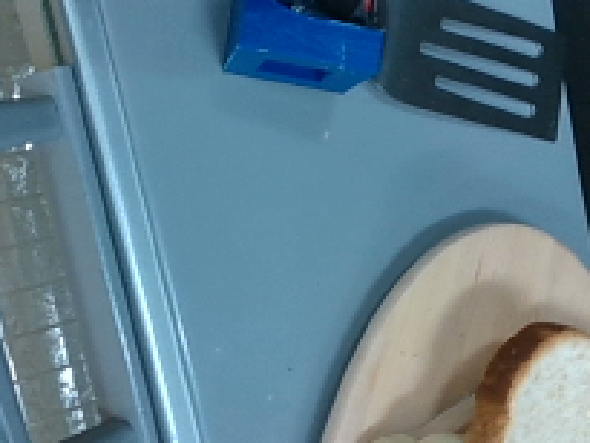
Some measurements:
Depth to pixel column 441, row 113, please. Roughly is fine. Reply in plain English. From the viewpoint of this photo, pixel column 441, row 113 is 0.31 m away.
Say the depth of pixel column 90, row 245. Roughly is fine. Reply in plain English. Pixel column 90, row 245 sits 0.26 m from the camera.
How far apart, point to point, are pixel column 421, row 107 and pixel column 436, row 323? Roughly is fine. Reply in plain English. Taking depth into account, pixel column 421, row 107 and pixel column 436, row 323 are 0.07 m apart.
